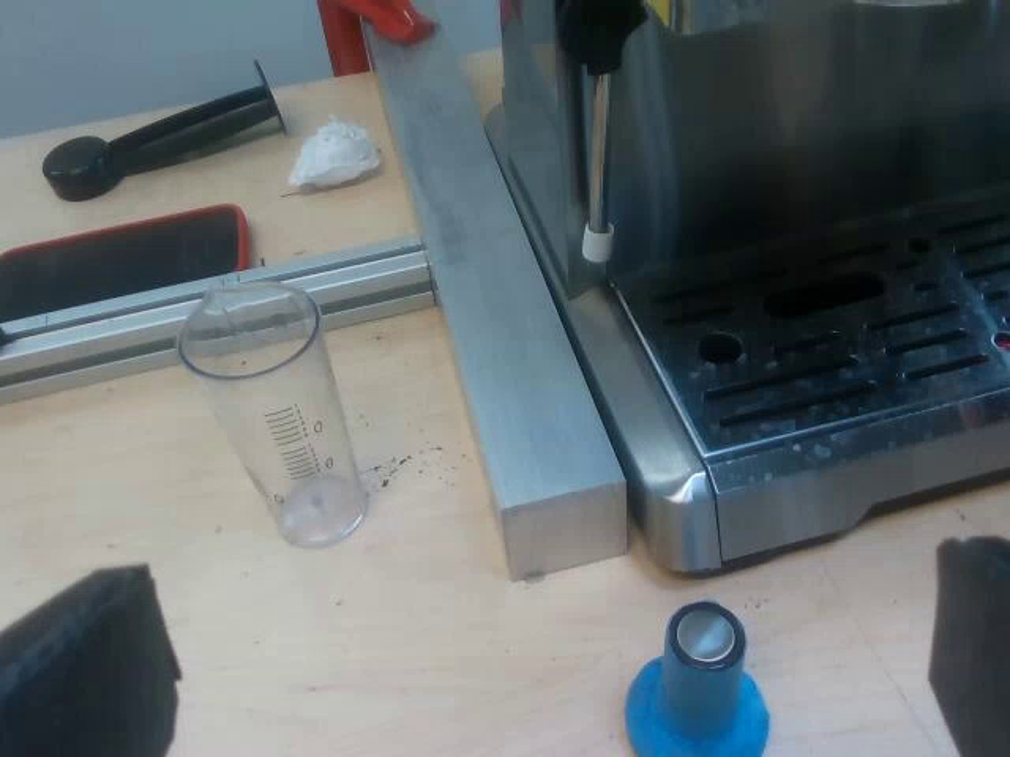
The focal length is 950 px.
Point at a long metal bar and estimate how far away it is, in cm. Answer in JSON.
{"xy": [491, 349], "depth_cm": 42.6}
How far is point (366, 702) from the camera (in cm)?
37.1
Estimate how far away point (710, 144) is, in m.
0.406
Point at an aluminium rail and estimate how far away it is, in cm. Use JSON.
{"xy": [119, 341], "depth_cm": 49.8}
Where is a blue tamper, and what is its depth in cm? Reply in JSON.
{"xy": [699, 689], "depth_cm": 30.5}
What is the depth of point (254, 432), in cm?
36.2
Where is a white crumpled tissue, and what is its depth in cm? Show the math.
Pixel: (336, 153)
Endpoints: (296, 158), (375, 145)
Size in pixels = sqrt((375 - 296)**2 + (158 - 145)**2) = 80 px
Actual size ~ 5.1 cm
Depth = focal length * actual size / size in pixels = 950 * 5.1 / 80 = 60.6 cm
